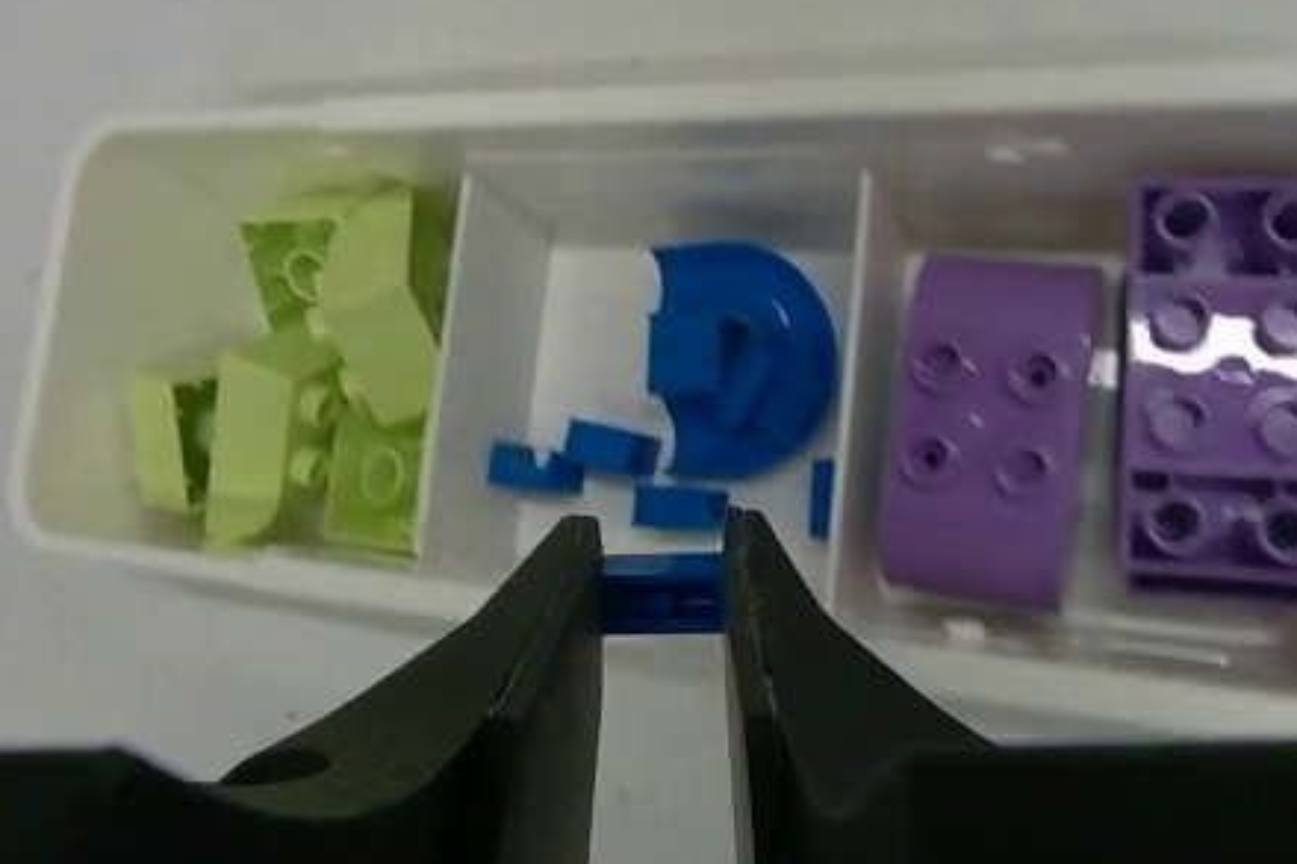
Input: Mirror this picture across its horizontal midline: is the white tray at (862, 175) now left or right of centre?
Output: right
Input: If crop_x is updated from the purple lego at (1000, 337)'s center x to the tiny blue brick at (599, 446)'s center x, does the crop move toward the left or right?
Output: left
